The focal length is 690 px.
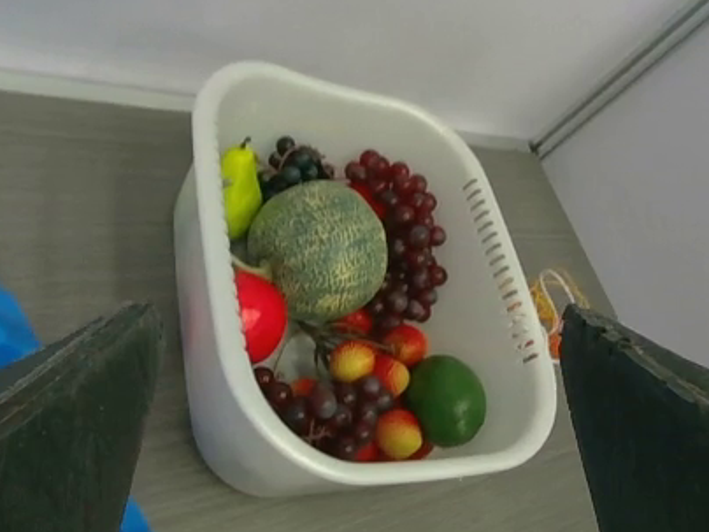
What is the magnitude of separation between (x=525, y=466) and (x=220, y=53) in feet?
1.70

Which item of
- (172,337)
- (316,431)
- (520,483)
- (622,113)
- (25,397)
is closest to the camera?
(25,397)

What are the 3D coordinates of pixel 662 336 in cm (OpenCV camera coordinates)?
(41.4, 9.4, 91.8)

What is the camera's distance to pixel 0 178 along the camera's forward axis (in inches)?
21.79

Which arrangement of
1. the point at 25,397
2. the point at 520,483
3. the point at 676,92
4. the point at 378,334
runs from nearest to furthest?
the point at 25,397
the point at 378,334
the point at 520,483
the point at 676,92

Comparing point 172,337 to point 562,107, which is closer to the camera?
point 172,337

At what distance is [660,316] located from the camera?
36.19 inches

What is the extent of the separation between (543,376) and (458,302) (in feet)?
0.38

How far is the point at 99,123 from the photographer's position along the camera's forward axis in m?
0.63

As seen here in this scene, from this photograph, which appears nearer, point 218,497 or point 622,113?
point 218,497

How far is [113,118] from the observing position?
0.64 meters

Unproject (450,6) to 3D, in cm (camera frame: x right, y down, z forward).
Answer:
(10.3, -28.1, 72.9)

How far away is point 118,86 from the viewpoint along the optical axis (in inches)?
26.36

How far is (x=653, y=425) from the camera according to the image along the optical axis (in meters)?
0.10

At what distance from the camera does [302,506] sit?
55.2 cm

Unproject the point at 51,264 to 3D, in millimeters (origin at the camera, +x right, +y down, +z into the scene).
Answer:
(-235, -2, 541)

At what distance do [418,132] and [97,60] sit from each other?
0.31 metres

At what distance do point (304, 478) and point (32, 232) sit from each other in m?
0.29

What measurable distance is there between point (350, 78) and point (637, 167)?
0.43 m

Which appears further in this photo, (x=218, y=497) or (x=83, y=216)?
(x=83, y=216)

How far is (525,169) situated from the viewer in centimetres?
99.0

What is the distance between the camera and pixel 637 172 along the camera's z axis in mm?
941

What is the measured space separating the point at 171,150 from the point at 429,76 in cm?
34.0
